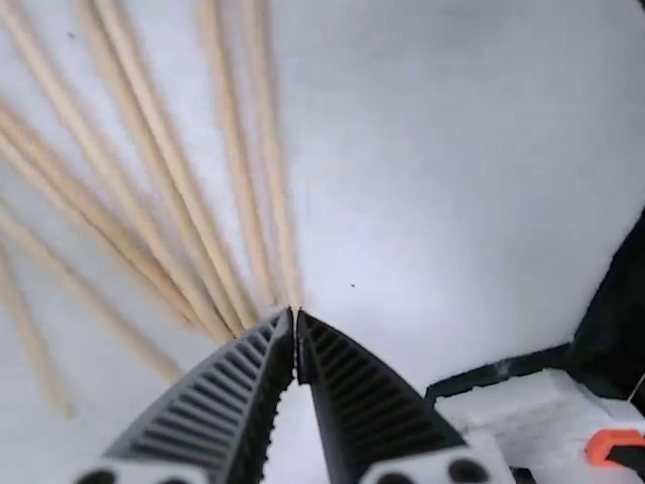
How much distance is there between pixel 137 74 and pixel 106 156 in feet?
0.089

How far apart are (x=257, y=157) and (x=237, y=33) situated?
3.5cm

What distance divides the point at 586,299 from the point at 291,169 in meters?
0.115

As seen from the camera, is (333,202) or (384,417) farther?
(333,202)

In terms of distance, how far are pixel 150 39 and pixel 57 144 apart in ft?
0.142

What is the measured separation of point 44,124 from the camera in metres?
0.135

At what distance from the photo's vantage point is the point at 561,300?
0.538 ft

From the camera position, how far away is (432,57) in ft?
0.425

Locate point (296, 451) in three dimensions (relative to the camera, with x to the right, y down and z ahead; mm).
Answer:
(-11, 88, 194)

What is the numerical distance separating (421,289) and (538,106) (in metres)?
0.069

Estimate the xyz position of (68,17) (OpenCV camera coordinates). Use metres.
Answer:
(-0.069, -0.061, 0.124)

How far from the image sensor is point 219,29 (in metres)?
0.125

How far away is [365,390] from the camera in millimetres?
99

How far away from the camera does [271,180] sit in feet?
0.471

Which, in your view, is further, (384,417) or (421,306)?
(421,306)

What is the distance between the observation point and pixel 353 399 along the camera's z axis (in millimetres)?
97

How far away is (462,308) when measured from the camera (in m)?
0.164

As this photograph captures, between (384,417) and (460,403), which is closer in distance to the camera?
(384,417)

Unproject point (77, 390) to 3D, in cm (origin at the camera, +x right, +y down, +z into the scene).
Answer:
(-9.6, 5.7, 17.8)

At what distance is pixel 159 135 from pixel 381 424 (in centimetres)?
10.2

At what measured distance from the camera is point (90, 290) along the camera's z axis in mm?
159
